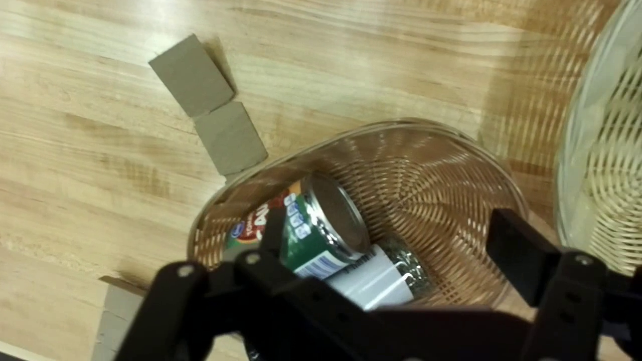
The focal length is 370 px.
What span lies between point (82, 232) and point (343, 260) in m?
0.26

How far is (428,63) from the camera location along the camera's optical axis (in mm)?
238

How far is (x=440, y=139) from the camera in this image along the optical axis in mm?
209

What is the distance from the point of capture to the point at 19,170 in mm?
329

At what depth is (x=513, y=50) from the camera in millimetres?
227

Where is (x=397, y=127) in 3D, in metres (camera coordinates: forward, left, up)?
(0.202, -0.042, 0.030)

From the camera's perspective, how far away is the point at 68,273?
36.0 centimetres

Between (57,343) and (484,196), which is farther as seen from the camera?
(57,343)

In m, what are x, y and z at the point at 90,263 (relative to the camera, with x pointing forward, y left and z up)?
(0.351, 0.220, -0.079)

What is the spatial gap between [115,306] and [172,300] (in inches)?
12.78

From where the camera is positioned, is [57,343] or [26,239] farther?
[57,343]

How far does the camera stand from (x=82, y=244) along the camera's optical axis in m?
0.34

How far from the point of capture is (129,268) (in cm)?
34.4

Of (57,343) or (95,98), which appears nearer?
(95,98)

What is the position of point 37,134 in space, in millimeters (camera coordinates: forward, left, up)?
(312, 240, 39)

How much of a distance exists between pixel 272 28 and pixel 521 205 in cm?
19.2

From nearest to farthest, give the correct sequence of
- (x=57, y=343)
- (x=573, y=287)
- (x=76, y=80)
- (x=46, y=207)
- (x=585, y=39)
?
(x=573, y=287), (x=585, y=39), (x=76, y=80), (x=46, y=207), (x=57, y=343)

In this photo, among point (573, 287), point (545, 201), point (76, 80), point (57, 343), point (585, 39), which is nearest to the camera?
point (573, 287)

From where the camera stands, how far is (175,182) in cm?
30.5

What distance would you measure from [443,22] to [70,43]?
0.887 feet

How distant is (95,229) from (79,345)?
5.92 inches

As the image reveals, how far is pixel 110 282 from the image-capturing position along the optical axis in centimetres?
34.7

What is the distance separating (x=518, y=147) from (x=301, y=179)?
0.479 ft
